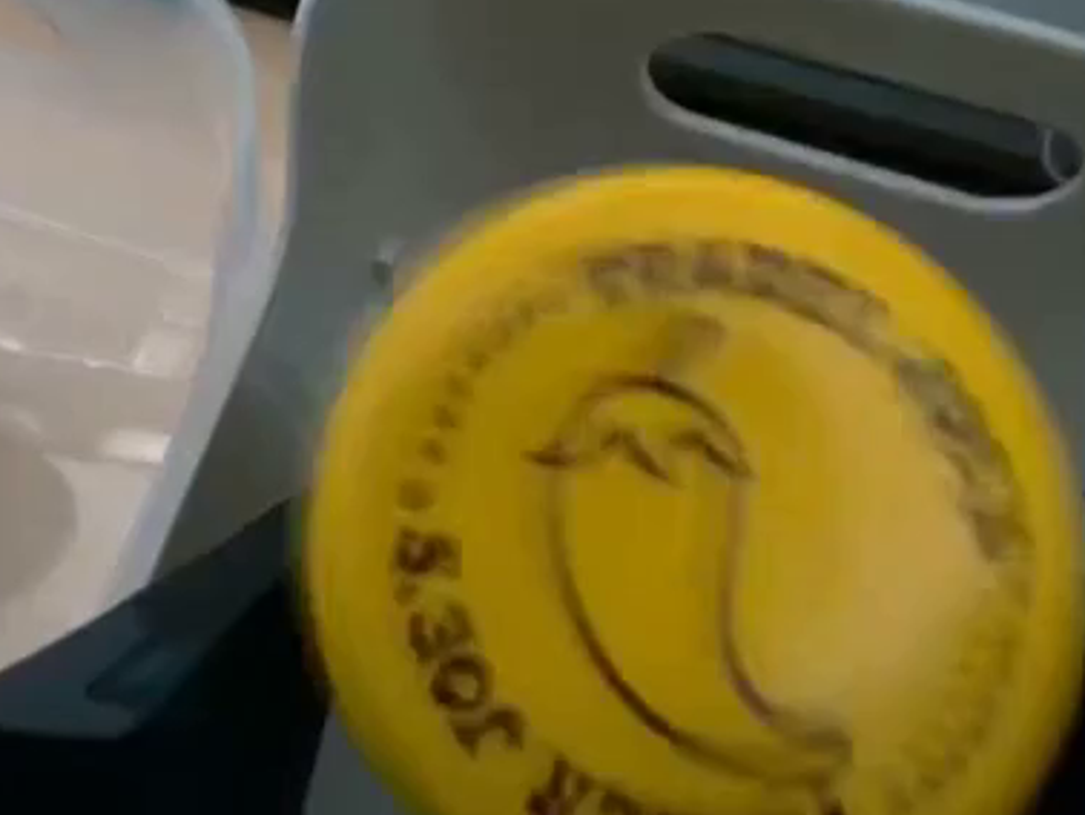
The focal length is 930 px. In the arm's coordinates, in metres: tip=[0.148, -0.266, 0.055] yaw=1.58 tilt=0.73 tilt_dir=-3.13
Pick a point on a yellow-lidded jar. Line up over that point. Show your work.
Yellow-lidded jar: pixel (698, 583)
Spot straight below the gripper: (575, 518)
Gap right in the picture ≈ 0.004 m
Gap up in the picture ≈ -0.014 m
Picture right, in the arm's axes = (cos(yaw), sin(yaw)) = (cos(1.58), sin(1.58)) = (-0.009, 1.000)
Picture up, in the arm's axes = (-sin(yaw), cos(yaw)) = (-1.000, -0.009)
Move = gap right * picture right + gap up * picture up = 0.004 * (-0.009, 1.000) + (-0.014) * (-1.000, -0.009) = (0.014, 0.004) m
New position = tip + move = (0.148, -0.266) + (0.014, 0.004) = (0.162, -0.262) m
Distance to move = sqrt(0.014^2 + 0.004^2) = 0.015 m
Lined up before the move (within 0.02 m)? 0.015 < 0.02, so yes
